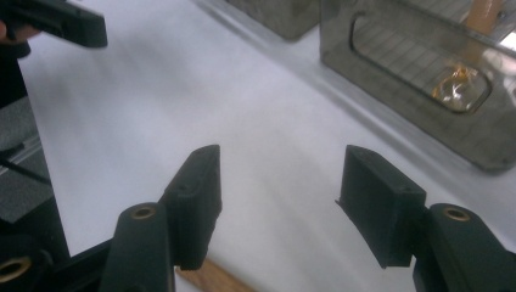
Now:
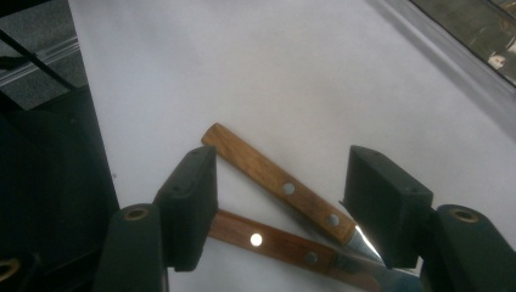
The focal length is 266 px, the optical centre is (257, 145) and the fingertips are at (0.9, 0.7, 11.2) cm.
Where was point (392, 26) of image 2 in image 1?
[344, 111]
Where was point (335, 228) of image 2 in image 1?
out of view
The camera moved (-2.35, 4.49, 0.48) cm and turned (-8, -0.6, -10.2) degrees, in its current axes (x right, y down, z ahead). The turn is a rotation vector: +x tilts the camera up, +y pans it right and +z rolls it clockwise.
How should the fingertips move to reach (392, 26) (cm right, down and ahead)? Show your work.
Match in image 1: (344, 111)
Lens distortion: small
Corrected for the turn = (344, 111) rotated by (8, 0.6, 10.2) degrees = (357, 89)
Shift in y = 89 - 26 = 63 px
Pixels from centre = 89 - 145 = -56 px
Depth = (focal length · move down - pixels from centre · move ahead) / shift = (266 · 4.49 - (-56) · 0.48) / 63 = (1194.34 - (-26.88)) / 63 = 1221.22 / 63 = 19.4 cm
Right of the camera ≈ 10.0 cm
Down from the camera ≈ -8.9 cm
From the fingertips = (right, down, depth) - fingertips = (10.0, -8.9, 19.4) - (0.9, 0.7, 11.2) = (9.1, -9.6, 8.2) cm
Between the fingers? no
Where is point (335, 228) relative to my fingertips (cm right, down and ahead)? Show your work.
Match in image 1: out of view, so can't triangulate
Depth by eye ≈ 12.9 cm
Right of the camera = (x - centre x) · depth / focal length = (335 - 257) · 12.9 / 266 = 3.8 cm
Down from the camera = (y - centre y) · depth / focal length = (228 - 145) · 12.9 / 266 = 4.0 cm
From the fingertips = (right, down, depth) - fingertips = (3.8, 4.0, 12.9) - (0.9, 0.7, 11.2) = (2.9, 3.3, 1.7) cm
Between the fingers? no
